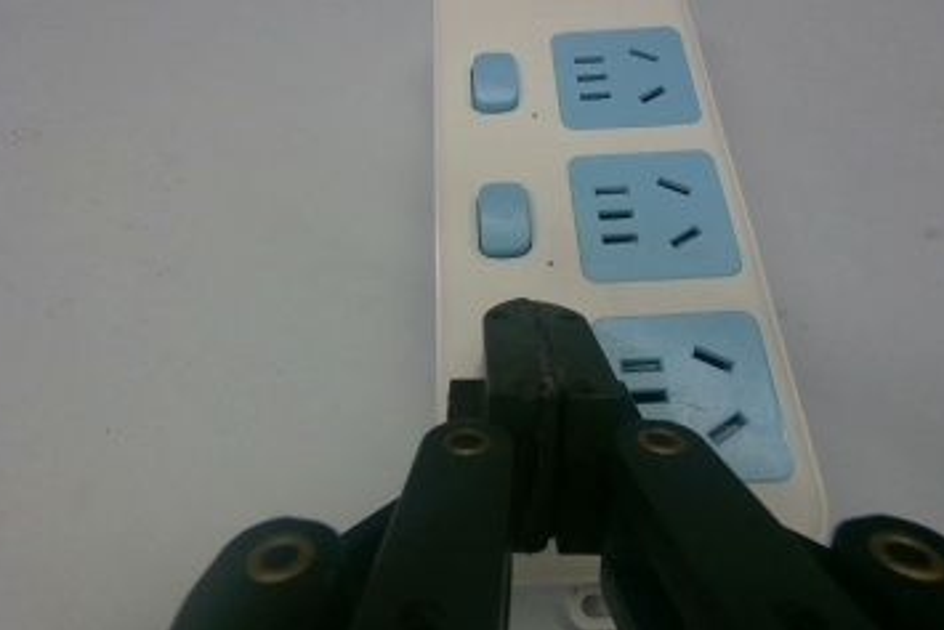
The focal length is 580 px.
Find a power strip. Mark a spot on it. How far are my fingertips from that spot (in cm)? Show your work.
Where the fingertips would meet: at (523, 363), depth ≈ 11.2 cm
Power strip: at (594, 219), depth ≈ 12.9 cm
Forward = object depth − fingertip depth = 12.9 − 11.2 = 1.7 cm
Right of the fingertips ≈ 1.7 cm
Down from the fingertips ≈ -3.1 cm
Straight-line distance = √(forward² + right² + down²) = √(1.7² + 1.7² + (-3.1)²) = 3.9 cm
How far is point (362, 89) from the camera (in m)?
0.19
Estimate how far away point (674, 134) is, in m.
0.14
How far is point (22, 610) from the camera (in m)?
0.12
